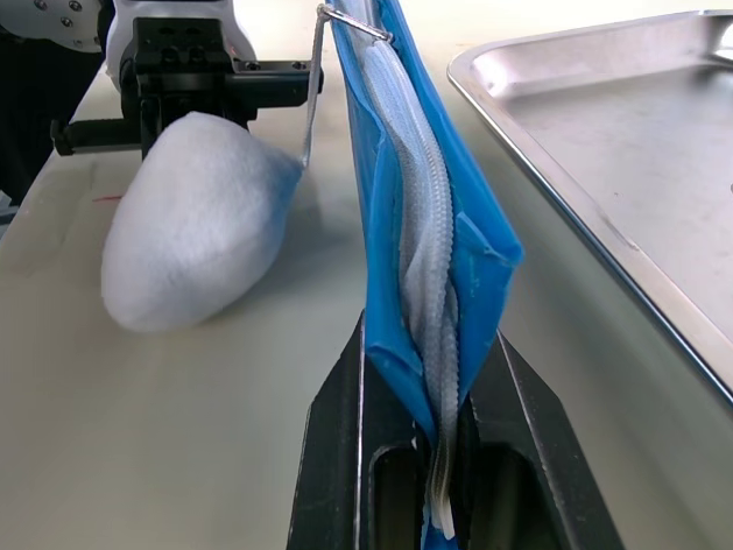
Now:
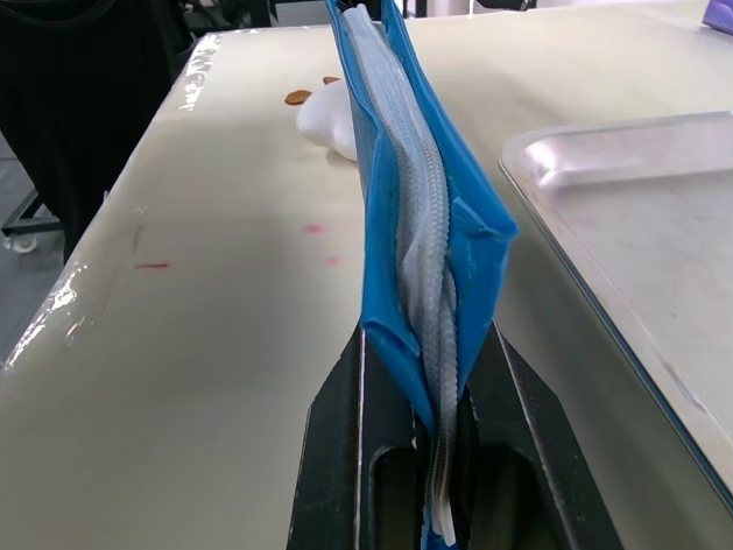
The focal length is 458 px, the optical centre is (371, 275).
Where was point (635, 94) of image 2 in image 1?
[583, 17]
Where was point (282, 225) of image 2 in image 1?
hidden
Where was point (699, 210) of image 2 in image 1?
[642, 109]
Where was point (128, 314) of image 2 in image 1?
[90, 240]
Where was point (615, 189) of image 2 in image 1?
[564, 97]
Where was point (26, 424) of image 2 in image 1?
out of view
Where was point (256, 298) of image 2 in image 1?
hidden
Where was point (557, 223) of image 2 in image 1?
[506, 119]
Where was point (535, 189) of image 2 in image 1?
[485, 94]
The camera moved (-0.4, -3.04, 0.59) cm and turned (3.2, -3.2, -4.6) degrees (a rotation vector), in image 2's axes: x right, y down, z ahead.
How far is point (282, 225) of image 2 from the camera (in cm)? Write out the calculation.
Match in image 1: hidden, so can't triangulate
Depth ≈ 24.7 cm
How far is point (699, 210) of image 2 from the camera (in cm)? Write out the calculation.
Match in image 1: (642, 109)
Lens distortion: small
With the camera's turn undone = (642, 109) rotated by (-3.2, 3.2, 4.6) degrees = (684, 155)
Parallax in y = 155 − 210 = -55 px
Pixels from centre = 155 − 275 = -120 px
Depth = (focal length × move down − pixels from centre × move ahead) ÷ parallax = (458 × (-3.04) − (-120) × 0.59) ÷ (-55) = (-1392.32 − (-70.8)) ÷ (-55) = -1321.52 ÷ (-55) = 24.0 cm
